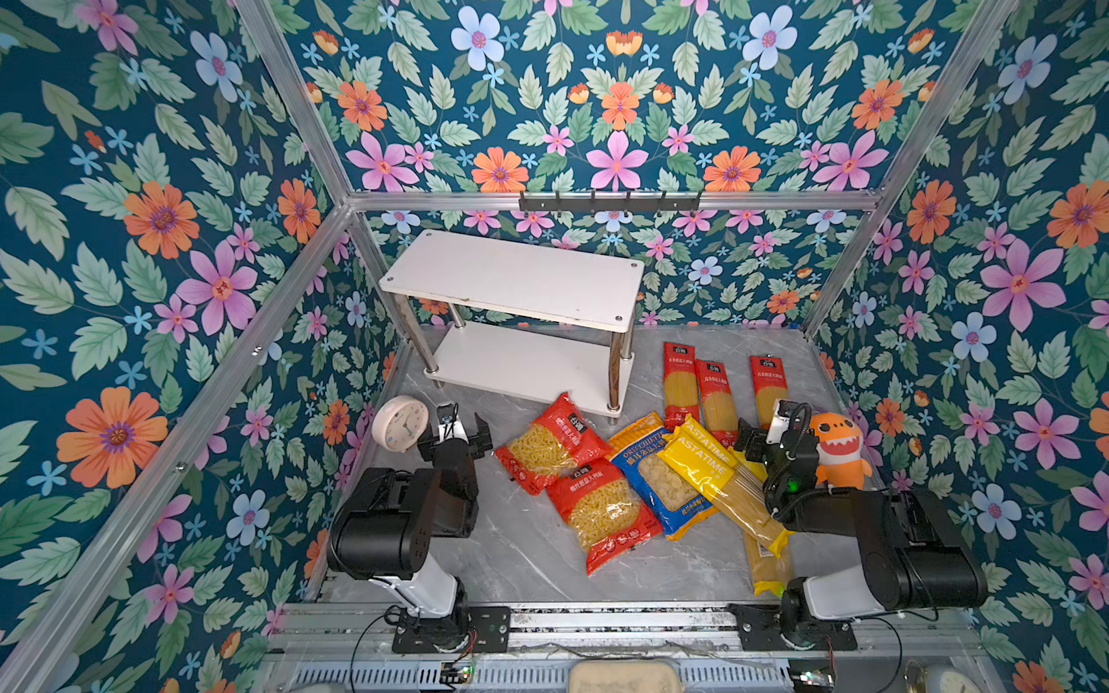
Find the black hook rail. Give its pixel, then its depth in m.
(558, 203), 0.939 m
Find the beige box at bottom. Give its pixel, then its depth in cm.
(597, 675), 67.8 cm
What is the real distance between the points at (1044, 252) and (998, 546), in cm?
48.1
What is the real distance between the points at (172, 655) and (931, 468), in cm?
131.0
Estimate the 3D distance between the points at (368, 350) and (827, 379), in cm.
123.9
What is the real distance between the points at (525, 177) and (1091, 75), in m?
0.887
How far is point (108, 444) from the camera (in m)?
0.506
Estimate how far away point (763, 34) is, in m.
0.721
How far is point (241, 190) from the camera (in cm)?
69.6
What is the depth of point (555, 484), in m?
0.901
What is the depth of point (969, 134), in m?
0.751
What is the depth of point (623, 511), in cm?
85.1
